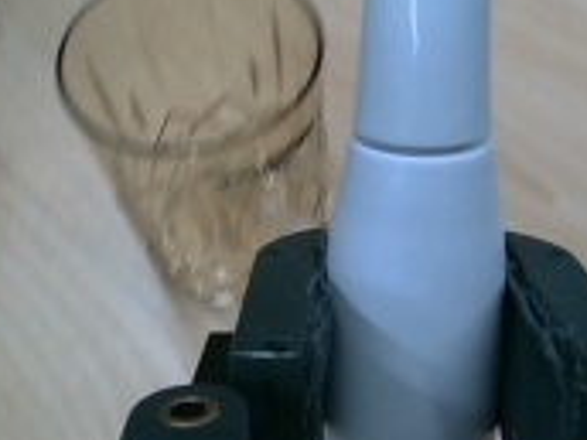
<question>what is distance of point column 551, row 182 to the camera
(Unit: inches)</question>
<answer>Roughly 11.9 inches from the viewpoint.</answer>
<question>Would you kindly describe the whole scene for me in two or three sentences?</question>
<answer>A dark gripper is holding a smooth, pale blue-white, tapered object with a seam around it. Behind it to the left, an empty amber-tinted glass with a cut pattern stands on a light surface with a wood-like grain.</answer>
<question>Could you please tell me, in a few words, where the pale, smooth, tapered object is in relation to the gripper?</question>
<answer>Between the gripper's dark jaws</answer>
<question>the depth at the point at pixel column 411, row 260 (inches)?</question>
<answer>Approximately 3.3 inches.</answer>
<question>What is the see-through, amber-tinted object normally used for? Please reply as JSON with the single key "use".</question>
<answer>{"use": "holding drinks"}</answer>
